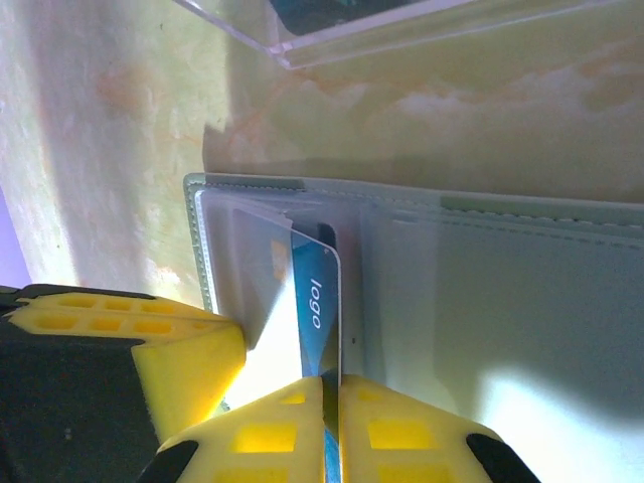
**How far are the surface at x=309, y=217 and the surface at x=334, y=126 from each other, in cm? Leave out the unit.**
2.4

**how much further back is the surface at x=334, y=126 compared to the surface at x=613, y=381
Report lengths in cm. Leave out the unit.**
2.9

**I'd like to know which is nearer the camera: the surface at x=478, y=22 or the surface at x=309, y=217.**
surface at x=478, y=22

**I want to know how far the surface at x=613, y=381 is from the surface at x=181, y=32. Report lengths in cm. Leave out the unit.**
15.2

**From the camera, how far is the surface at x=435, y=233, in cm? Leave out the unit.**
8.4

